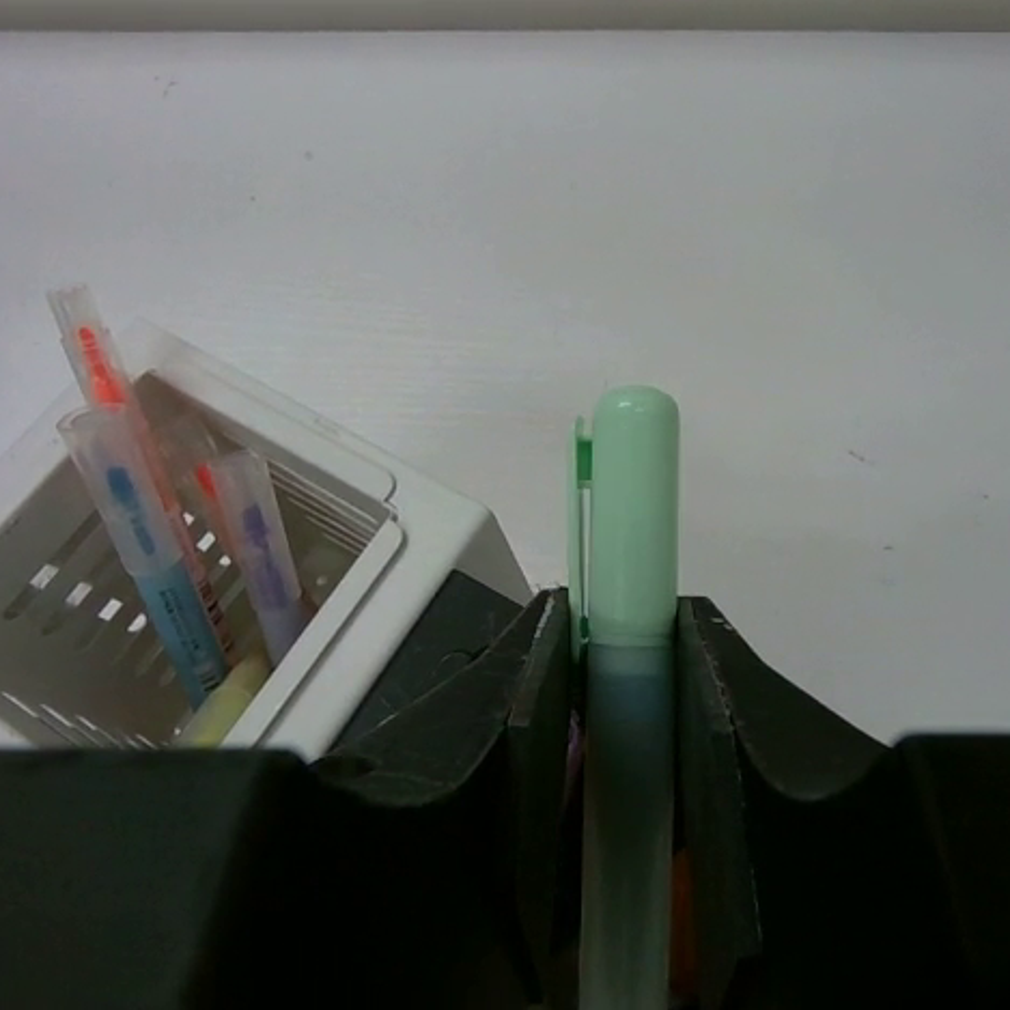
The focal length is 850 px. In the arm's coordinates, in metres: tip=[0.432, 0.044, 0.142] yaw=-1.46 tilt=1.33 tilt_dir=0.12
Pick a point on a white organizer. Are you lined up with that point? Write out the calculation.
White organizer: at (52, 649)
Going straight down, the gripper lands at: (621, 612)
Offset right in the image ≈ -0.141 m
Offset up in the image ≈ 0.010 m (measured in the arm's xy plane; from this camera angle, the point appears below the landing spot)
Image right, in the arm's axes = (cos(yaw), sin(yaw)) = (cos(-1.46), sin(-1.46)) = (0.111, -0.994)
Image up, in the arm's axes = (-sin(yaw), cos(yaw)) = (0.994, 0.111)
Move = offset right · image right + offset up · image up = -0.141 · (0.111, -0.994) + 0.010 · (0.994, 0.111) = (-0.006, 0.141) m
New position = tip + move = (0.432, 0.044) + (-0.006, 0.141) = (0.426, 0.185) m
Distance to move = √((-0.006)² + 0.141²) = 0.141 m
Lined up (within 0.02 m)? 0.141 ≥ 0.02, so no
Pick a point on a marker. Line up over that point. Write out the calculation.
Marker: at (100, 438)
Going straight down, the gripper lands at: (621, 612)
Offset right in the image ≈ -0.111 m
Offset up in the image ≈ 0.043 m
Image right, in the arm's axes = (cos(yaw), sin(yaw)) = (cos(-1.46), sin(-1.46)) = (0.111, -0.994)
Image up, in the arm's axes = (-sin(yaw), cos(yaw)) = (0.994, 0.111)
Move = offset right · image right + offset up · image up = -0.111 · (0.111, -0.994) + 0.043 · (0.994, 0.111) = (0.030, 0.115) m
New position = tip + move = (0.432, 0.044) + (0.030, 0.115) = (0.462, 0.159) m
Distance to move = √(0.030² + 0.115²) = 0.119 m
Lined up before moving (within 0.02 m)? 0.119 ≥ 0.02, so no
